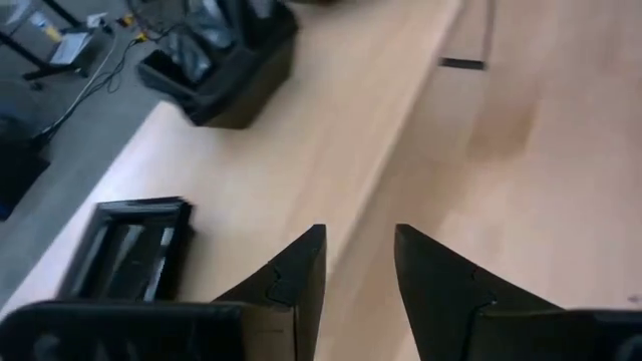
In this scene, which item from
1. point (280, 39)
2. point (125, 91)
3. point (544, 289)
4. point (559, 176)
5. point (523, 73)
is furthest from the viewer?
point (125, 91)

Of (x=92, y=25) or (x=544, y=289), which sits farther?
(x=92, y=25)

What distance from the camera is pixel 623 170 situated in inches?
10.28

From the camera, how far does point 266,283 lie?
6.6 cm

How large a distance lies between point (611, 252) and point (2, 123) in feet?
9.520

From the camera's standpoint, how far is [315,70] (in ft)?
0.697

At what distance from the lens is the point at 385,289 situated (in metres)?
0.304

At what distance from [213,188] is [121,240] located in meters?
0.059

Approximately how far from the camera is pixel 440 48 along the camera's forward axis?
19.4 cm

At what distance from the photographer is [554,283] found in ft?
0.793

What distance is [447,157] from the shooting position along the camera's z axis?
318mm

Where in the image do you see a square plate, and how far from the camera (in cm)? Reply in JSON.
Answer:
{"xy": [131, 246], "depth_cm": 17.9}

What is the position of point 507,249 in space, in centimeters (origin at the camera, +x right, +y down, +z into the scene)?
(14.9, 5.3, 26.3)

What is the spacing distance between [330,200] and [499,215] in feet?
0.613

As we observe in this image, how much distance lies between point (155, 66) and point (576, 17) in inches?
16.23

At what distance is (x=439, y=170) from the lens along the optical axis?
0.314 metres

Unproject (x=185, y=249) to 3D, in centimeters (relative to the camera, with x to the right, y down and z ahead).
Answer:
(-7.5, 3.5, 17.4)

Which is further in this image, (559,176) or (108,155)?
(108,155)
